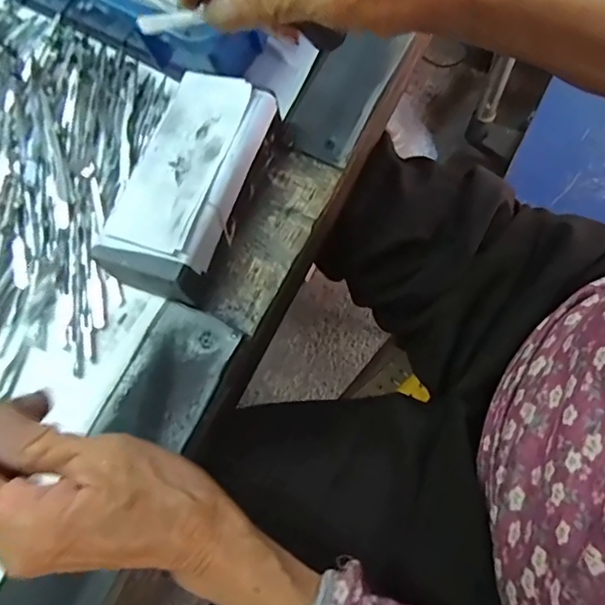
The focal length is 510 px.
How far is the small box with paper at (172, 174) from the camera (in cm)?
34.0
